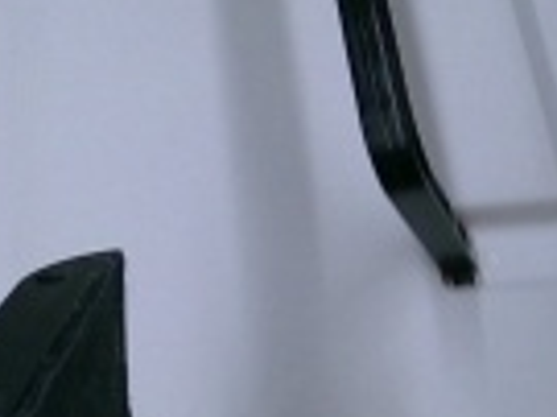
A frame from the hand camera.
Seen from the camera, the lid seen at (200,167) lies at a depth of 0.181 meters.
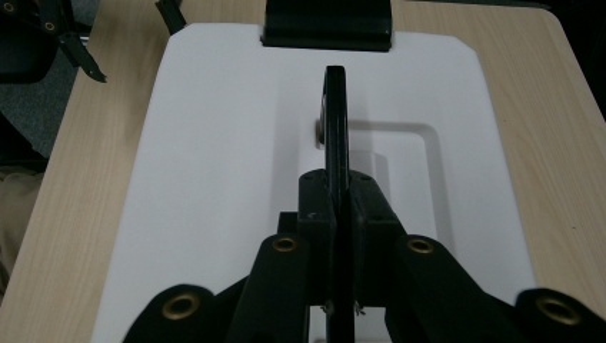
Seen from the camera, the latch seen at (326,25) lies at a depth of 0.147 meters.
